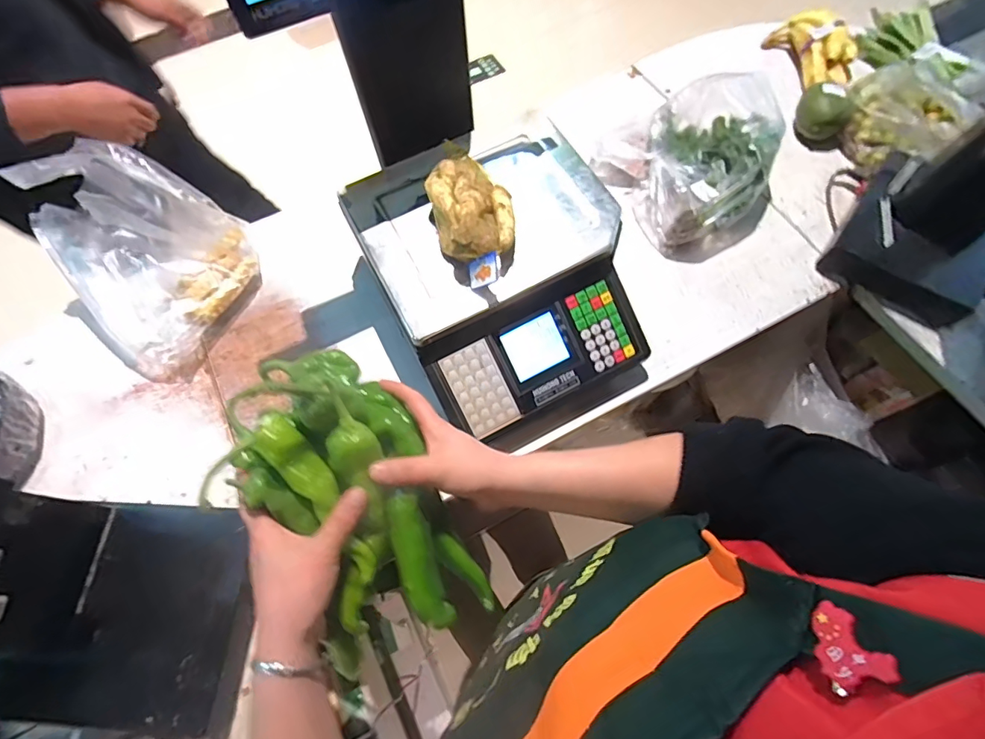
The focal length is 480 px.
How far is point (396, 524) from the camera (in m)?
0.34
